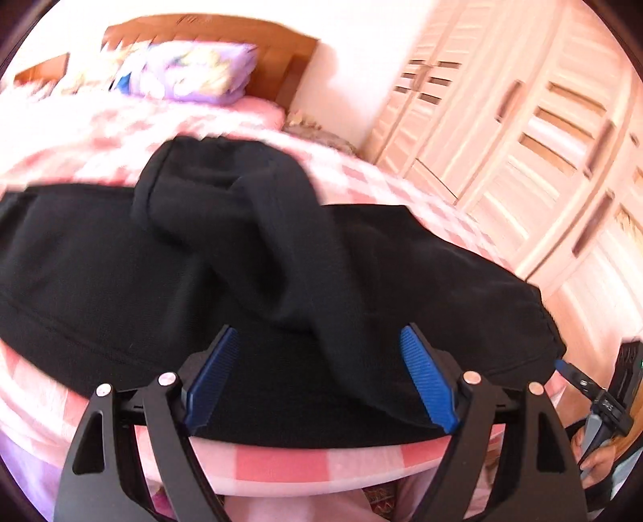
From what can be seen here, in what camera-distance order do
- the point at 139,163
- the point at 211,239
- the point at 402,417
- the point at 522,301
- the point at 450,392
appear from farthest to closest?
1. the point at 522,301
2. the point at 139,163
3. the point at 211,239
4. the point at 402,417
5. the point at 450,392

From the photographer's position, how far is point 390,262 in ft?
0.839

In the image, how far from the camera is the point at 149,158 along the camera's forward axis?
0.256 m

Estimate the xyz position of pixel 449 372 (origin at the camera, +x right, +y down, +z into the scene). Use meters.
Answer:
(0.047, 0.039, 0.075)

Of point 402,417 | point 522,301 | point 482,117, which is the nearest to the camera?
point 402,417

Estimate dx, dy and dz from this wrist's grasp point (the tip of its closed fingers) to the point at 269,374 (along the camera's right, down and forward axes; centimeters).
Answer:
(-2.9, 3.0, 0.4)

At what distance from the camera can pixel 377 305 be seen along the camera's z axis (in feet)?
0.664

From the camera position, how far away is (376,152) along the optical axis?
146.4cm

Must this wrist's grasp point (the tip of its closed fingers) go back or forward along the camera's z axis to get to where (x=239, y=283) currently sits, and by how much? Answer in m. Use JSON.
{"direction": "forward", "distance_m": 0.036}

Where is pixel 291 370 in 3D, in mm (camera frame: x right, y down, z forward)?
(-17, 64, 140)

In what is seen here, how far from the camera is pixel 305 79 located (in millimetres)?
1352

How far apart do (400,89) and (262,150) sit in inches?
59.49

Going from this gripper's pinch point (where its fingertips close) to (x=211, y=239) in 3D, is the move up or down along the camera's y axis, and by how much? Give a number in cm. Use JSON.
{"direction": "up", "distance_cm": 5.3}

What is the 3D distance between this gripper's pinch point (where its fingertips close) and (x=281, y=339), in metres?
0.035

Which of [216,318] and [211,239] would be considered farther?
[211,239]

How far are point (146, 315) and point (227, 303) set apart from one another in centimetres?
5.5

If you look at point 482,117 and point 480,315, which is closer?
point 480,315

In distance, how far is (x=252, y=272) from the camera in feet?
0.580

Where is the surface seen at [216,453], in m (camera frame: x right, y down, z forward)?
(-0.057, 0.104, 0.098)

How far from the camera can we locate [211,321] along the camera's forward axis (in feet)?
0.466

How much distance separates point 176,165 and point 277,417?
281mm

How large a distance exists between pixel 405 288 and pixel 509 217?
58.0cm

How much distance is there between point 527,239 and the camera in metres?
0.486

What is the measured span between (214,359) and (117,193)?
208 mm

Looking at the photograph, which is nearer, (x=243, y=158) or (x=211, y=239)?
(x=211, y=239)

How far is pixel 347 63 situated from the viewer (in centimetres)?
127.6

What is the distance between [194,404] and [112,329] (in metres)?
0.099
